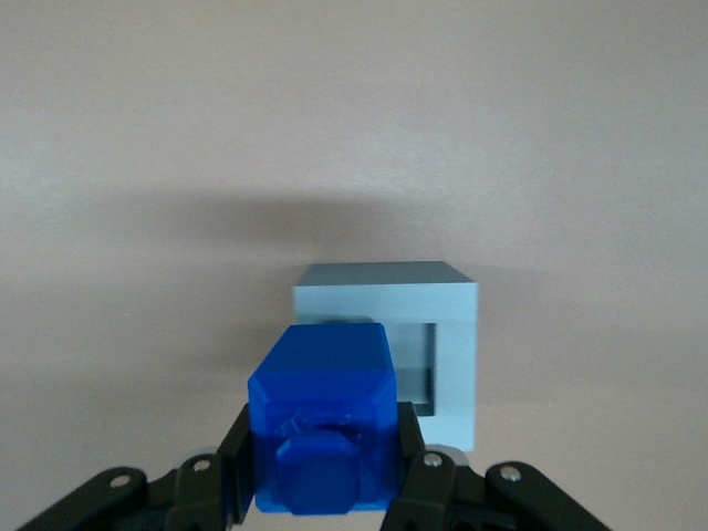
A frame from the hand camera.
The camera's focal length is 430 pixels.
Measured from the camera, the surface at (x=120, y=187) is 27.7 cm away.
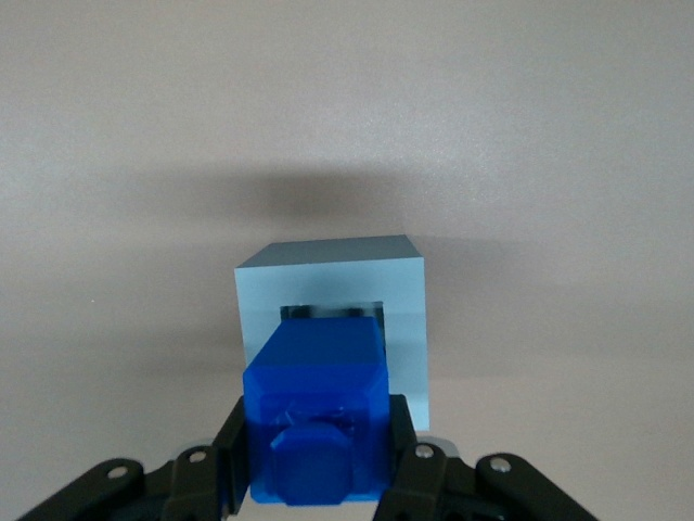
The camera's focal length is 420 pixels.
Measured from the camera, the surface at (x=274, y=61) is 25.6 cm away.
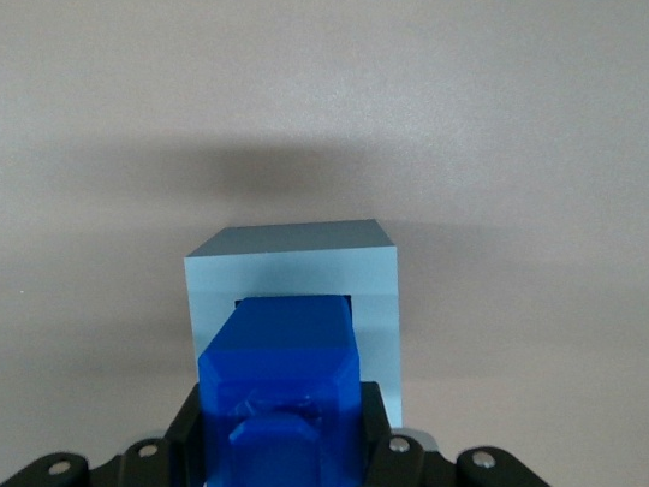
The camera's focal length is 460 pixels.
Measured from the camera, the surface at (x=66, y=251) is 27.3 cm away.
